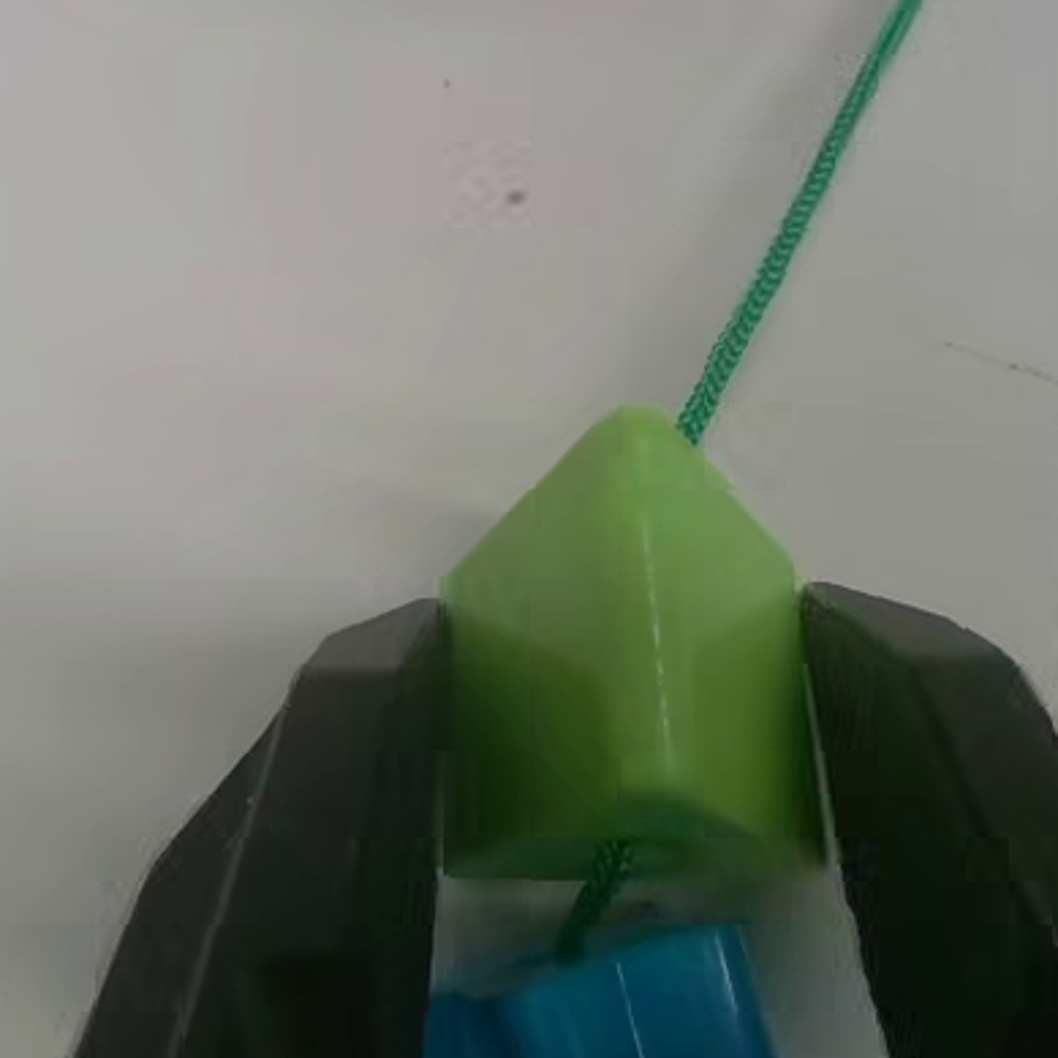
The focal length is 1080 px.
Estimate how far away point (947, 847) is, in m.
0.066
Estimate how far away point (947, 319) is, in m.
0.113
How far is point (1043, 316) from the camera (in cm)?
11.2
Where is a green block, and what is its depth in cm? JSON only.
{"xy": [629, 703], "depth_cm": 7.6}
